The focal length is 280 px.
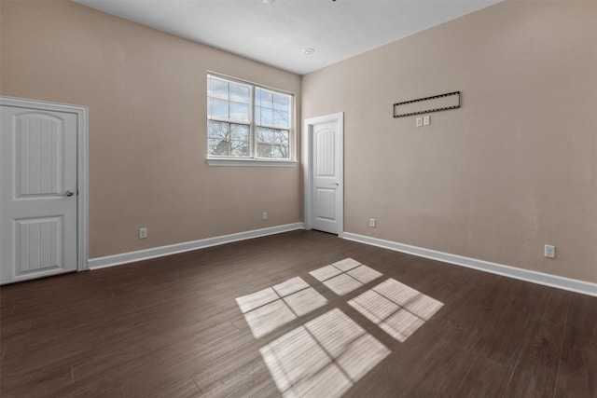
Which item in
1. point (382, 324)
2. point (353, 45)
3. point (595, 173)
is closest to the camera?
point (382, 324)

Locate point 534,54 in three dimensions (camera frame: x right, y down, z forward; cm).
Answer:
(252, -155, 295)

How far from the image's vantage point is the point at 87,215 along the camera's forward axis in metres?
3.32

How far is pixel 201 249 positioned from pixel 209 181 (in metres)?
1.07

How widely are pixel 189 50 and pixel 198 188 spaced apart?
2.04 meters

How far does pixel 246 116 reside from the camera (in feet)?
15.9

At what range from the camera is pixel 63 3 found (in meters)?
3.10

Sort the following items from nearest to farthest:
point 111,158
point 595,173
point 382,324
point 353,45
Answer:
point 382,324 → point 595,173 → point 111,158 → point 353,45

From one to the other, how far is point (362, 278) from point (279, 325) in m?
1.31

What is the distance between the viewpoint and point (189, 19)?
3.50 meters

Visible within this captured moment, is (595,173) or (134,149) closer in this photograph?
(595,173)

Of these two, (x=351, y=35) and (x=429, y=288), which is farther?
(x=351, y=35)

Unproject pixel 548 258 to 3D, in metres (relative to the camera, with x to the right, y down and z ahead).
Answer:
(2.66, 0.64, 2.93)

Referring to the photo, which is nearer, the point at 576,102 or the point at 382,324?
the point at 382,324

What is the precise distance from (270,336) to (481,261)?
2812mm

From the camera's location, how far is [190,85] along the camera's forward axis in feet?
13.5

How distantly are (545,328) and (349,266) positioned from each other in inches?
74.3

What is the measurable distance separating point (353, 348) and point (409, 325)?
57 cm

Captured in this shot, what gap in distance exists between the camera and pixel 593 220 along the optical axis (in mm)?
2688

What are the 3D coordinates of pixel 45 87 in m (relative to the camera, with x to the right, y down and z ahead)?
(-2.78, -1.23, 3.03)

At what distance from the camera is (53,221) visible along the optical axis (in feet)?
10.3

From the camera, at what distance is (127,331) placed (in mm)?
2062

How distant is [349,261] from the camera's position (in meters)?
3.70
